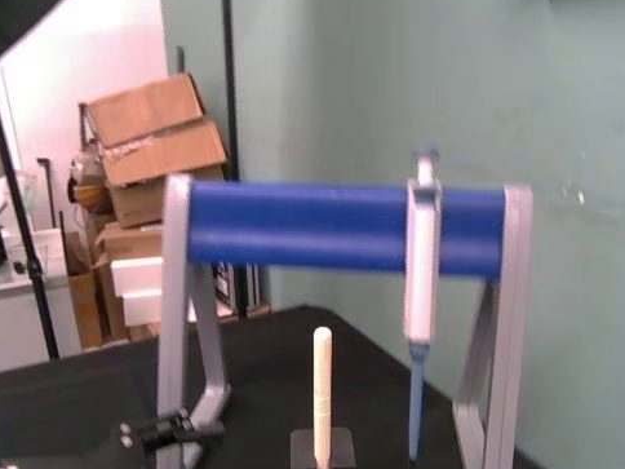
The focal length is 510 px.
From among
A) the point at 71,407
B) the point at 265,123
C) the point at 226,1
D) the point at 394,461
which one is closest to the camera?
the point at 394,461

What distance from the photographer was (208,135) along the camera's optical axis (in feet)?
5.647

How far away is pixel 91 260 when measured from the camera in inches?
87.39

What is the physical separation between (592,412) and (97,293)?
1.850 meters

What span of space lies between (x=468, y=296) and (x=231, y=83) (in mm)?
612

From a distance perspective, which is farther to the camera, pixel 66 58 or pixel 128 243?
pixel 66 58

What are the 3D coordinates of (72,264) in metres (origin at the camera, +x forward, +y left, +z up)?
(2.209, 1.066, -0.132)

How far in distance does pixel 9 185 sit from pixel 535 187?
944mm

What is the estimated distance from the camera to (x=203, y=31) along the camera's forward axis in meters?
1.979

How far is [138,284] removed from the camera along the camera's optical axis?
1.645 m

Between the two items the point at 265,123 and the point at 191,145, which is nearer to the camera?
the point at 265,123

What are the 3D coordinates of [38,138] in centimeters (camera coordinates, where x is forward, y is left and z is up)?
(229.5, 126.1, 44.0)

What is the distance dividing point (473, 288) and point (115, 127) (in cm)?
125.8

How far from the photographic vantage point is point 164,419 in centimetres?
35.4

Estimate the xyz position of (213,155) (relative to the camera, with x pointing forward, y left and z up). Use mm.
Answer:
(1717, 334, 265)

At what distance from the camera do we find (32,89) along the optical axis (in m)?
2.235

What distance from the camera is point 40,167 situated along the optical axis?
2.325 metres

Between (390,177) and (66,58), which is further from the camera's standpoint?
(66,58)

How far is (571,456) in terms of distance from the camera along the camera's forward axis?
0.786 metres

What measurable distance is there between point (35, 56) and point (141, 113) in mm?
940

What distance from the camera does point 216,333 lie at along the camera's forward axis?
0.538 metres

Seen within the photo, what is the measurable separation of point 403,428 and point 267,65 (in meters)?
1.206

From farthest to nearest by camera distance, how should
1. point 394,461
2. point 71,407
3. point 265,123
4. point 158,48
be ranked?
point 158,48, point 265,123, point 71,407, point 394,461
